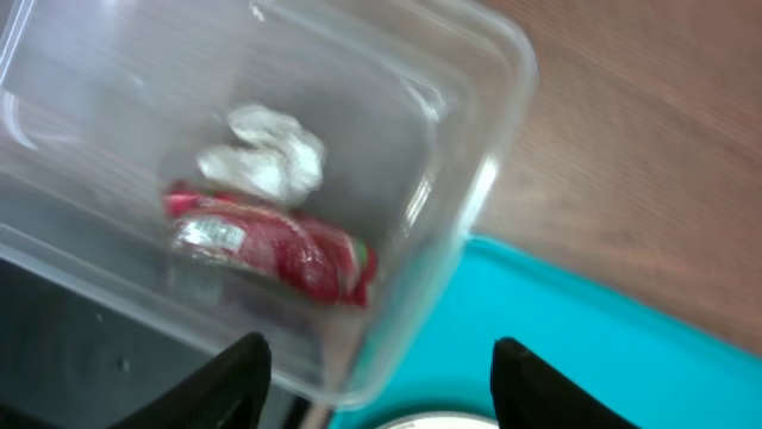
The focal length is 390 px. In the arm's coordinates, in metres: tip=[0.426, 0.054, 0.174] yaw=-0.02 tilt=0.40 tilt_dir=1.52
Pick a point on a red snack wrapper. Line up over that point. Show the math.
Red snack wrapper: pixel (236, 234)
Where the gripper would land: (377, 249)
Gap right in the image ≈ -0.080 m
Gap up in the image ≈ 0.014 m
Image right, in the arm's axes = (cos(yaw), sin(yaw)) = (cos(-0.02), sin(-0.02)) = (1.000, -0.020)
Image up, in the arm's axes = (-sin(yaw), cos(yaw)) = (0.020, 1.000)
Move = gap right × image right + gap up × image up = -0.080 × (1.000, -0.020) + 0.014 × (0.020, 1.000) = (-0.080, 0.016) m
Goal = tip + move = (0.426, 0.054) + (-0.080, 0.016) = (0.346, 0.070) m
Distance to move = √((-0.080)² + 0.016²) = 0.082 m
Already lined up (within 0.02 m)? 0.082 ≥ 0.02, so no
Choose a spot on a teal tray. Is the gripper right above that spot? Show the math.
Teal tray: pixel (664, 374)
Where the gripper would land: (377, 249)
Gap right in the image ≈ 0.209 m
Gap up in the image ≈ -0.090 m
Image right, in the arm's axes = (cos(yaw), sin(yaw)) = (cos(-0.02), sin(-0.02)) = (1.000, -0.020)
Image up, in the arm's axes = (-sin(yaw), cos(yaw)) = (0.020, 1.000)
Move = gap right × image right + gap up × image up = 0.209 × (1.000, -0.020) + (-0.090) × (0.020, 1.000) = (0.207, -0.094) m
Goal = tip + move = (0.426, 0.054) + (0.207, -0.094) = (0.633, -0.040) m
Distance to move = √(0.207² + (-0.094)²) = 0.227 m
Lined up (within 0.02 m)? 0.227 ≥ 0.02, so no
